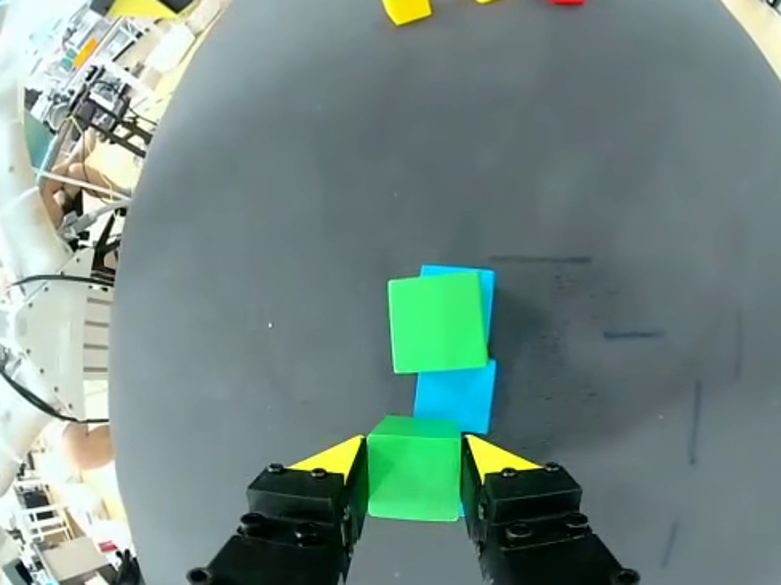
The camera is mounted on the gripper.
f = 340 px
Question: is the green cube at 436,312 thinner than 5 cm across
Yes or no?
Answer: Yes.

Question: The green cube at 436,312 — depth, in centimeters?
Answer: 10.4 cm.

